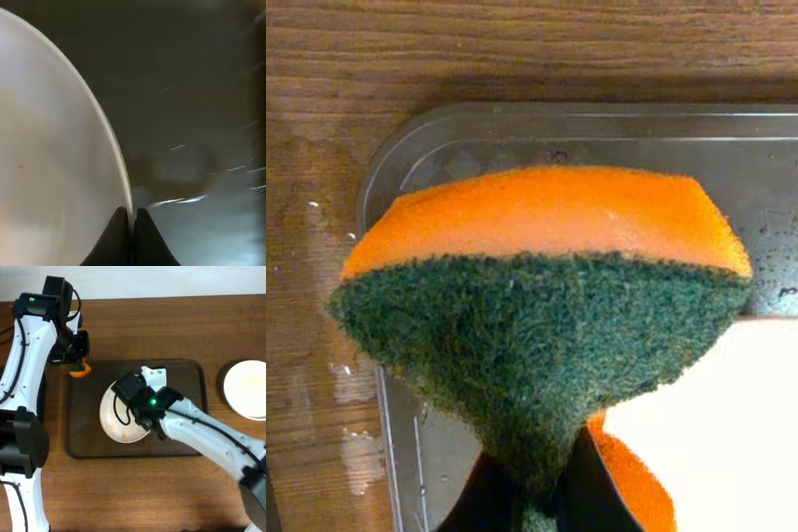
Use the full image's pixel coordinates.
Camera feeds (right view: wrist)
Give me the depth of the sponge at (544, 296).
A) 15 mm
B) 65 mm
C) 136 mm
D) 31 mm
B
Distance of the spot at (507, 289) from the lens?
A) 412 mm
B) 64 mm
C) 120 mm
D) 222 mm
B
hey which is further back, the spot at (473, 96) or the spot at (401, 405)
A) the spot at (401, 405)
B) the spot at (473, 96)
A
Find the distance between the spot at (352, 183) and the camera.
A) 115 mm
B) 211 mm
B
